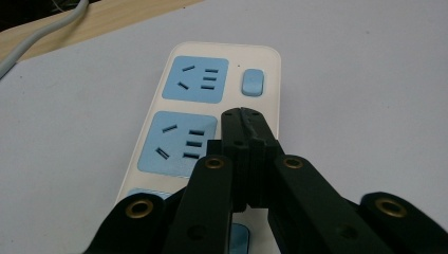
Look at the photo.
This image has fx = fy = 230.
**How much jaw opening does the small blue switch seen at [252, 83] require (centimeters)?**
Approx. 1cm

